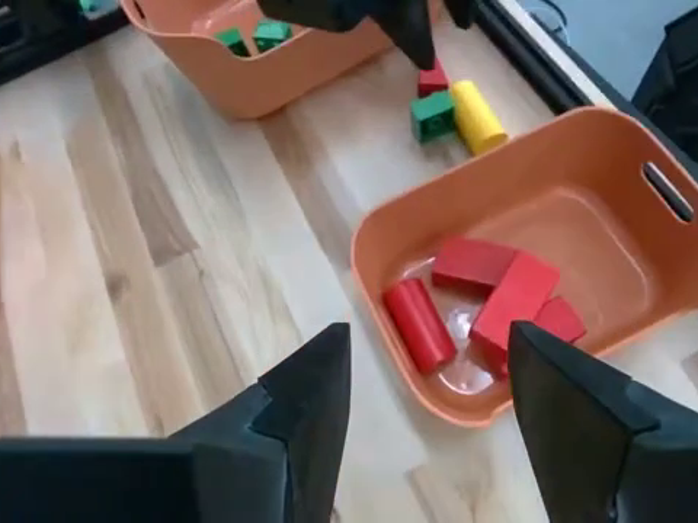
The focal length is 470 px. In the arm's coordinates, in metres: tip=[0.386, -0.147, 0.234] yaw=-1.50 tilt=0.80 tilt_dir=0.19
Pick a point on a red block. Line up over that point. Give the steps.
Red block: at (471, 260)
Spot straight below the gripper: (439, 435)
Error right in the picture ≈ 0.028 m
Error up in the picture ≈ 0.112 m
Picture right, in the arm's axes = (cos(yaw), sin(yaw)) = (cos(-1.50), sin(-1.50)) = (0.071, -0.997)
Picture up, in the arm's axes = (-sin(yaw), cos(yaw)) = (0.997, 0.071)
Move = error right · picture right + error up · picture up = 0.028 · (0.071, -0.997) + 0.112 · (0.997, 0.071) = (0.114, -0.020) m
New position = tip + move = (0.386, -0.147) + (0.114, -0.020) = (0.500, -0.167) m
Length of the move = √(0.114² + (-0.020)²) = 0.116 m
Lined up before the move (within 0.02 m)? 0.116 ≥ 0.02, so no
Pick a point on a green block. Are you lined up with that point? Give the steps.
Green block: at (434, 108)
Spot straight below the gripper: (439, 435)
Error right in the picture ≈ 0.008 m
Error up in the picture ≈ 0.244 m
Picture right, in the arm's axes = (cos(yaw), sin(yaw)) = (cos(-1.50), sin(-1.50)) = (0.071, -0.997)
Picture up, in the arm's axes = (-sin(yaw), cos(yaw)) = (0.997, 0.071)
Move = error right · picture right + error up · picture up = 0.008 · (0.071, -0.997) + 0.244 · (0.997, 0.071) = (0.244, 0.009) m
New position = tip + move = (0.386, -0.147) + (0.244, 0.009) = (0.630, -0.138) m
Length of the move = √(0.244² + 0.009²) = 0.244 m
Lined up (within 0.02 m)? 0.244 ≥ 0.02, so no
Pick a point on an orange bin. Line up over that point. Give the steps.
Orange bin: at (579, 195)
Spot straight below the gripper: (439, 435)
Error right in the picture ≈ 0.115 m
Error up in the picture ≈ 0.172 m
Picture right, in the arm's axes = (cos(yaw), sin(yaw)) = (cos(-1.50), sin(-1.50)) = (0.071, -0.997)
Picture up, in the arm's axes = (-sin(yaw), cos(yaw)) = (0.997, 0.071)
Move = error right · picture right + error up · picture up = 0.115 · (0.071, -0.997) + 0.172 · (0.997, 0.071) = (0.180, -0.102) m
New position = tip + move = (0.386, -0.147) + (0.180, -0.102) = (0.566, -0.249) m
Length of the move = √(0.180² + (-0.102)²) = 0.207 m
Lined up before the move (within 0.02 m)? 0.207 ≥ 0.02, so no
